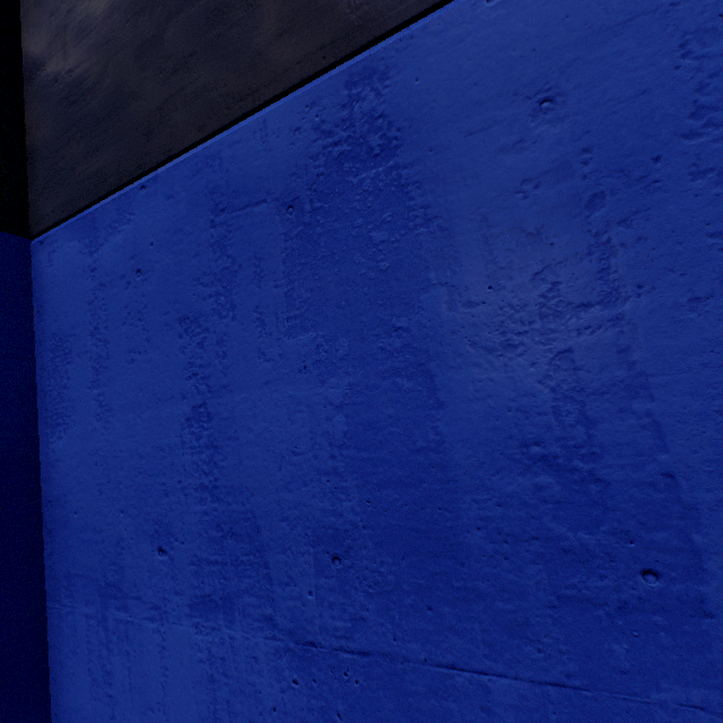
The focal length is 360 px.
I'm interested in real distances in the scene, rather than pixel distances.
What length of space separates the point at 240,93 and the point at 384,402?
1.69m

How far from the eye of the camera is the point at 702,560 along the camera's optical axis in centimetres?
101

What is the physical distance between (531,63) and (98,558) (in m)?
3.13

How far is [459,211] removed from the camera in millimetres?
1325

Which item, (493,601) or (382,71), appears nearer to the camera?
(493,601)

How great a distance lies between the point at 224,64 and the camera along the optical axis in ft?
6.06

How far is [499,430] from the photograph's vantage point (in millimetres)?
1236

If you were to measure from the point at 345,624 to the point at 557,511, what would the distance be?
3.08 feet

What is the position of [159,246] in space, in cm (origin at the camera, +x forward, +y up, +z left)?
(199, 63, 111)

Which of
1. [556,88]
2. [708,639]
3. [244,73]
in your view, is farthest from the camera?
[244,73]

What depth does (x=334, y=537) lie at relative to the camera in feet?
4.83

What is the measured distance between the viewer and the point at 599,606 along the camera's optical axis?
1100 mm

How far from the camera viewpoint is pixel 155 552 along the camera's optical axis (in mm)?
1895

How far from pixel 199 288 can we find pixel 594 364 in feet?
5.77

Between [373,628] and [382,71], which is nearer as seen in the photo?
[373,628]

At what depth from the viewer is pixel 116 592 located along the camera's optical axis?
2004 millimetres

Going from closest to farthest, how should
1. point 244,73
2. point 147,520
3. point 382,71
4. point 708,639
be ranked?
point 708,639 < point 382,71 < point 244,73 < point 147,520

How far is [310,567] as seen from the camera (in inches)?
59.6

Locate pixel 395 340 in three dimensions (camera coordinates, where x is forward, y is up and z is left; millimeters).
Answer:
(1403, 81, -134)

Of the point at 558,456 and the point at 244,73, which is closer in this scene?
the point at 558,456

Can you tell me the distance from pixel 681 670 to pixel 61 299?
134 inches

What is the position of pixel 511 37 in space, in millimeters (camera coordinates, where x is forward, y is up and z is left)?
(1277, 1144, -529)

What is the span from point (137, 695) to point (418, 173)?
2.90m
